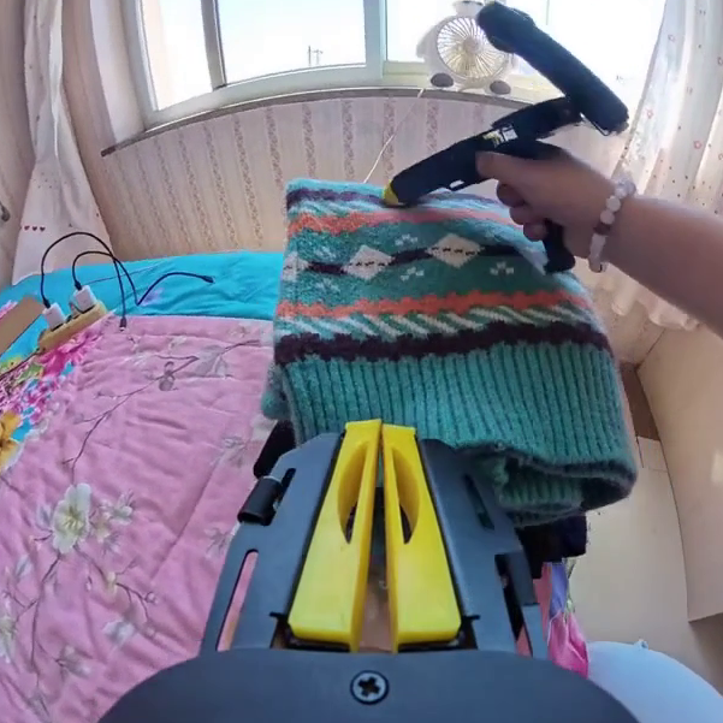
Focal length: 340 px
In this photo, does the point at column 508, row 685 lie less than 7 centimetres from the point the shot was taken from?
Yes

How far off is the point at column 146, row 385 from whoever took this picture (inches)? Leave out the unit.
19.3

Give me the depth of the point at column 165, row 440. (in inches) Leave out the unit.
16.2

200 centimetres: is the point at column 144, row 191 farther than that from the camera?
No

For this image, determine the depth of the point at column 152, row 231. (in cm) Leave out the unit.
143.9

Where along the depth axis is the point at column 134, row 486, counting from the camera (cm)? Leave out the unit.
36.2

